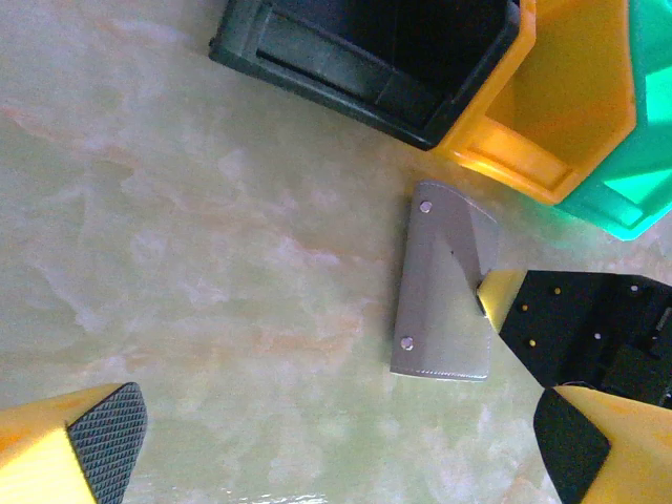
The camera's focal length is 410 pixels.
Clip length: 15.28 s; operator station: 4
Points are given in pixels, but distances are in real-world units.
Input: How far would I have to move to get from the spot at pixel <118, 29> to the spot at pixel <381, 297> in a straight line? No need to be exact.
Output: approx. 172 millimeters
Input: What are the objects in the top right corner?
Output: Plastic bins
Input: Depth to the spot at pixel <427, 132>, please. No need to be exact.
Output: approx. 209 millimeters
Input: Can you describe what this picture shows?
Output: A flat grey case with two metal studs lies on a marbled surface near a row of colourful plastic bins, with gripper fingers visible at the edges.
Input: How far off is the spot at pixel <381, 297> from whoever took this picture? No need to be exact.
Output: approx. 226 millimeters
Input: Between the holder located at <441, 284> and the spot at pixel <118, 29>, which is nearer the lens?
Output: the spot at pixel <118, 29>
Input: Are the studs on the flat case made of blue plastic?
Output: No, the studs are silver-coloured and look like metal.
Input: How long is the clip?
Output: The clip is 15.28 s long.
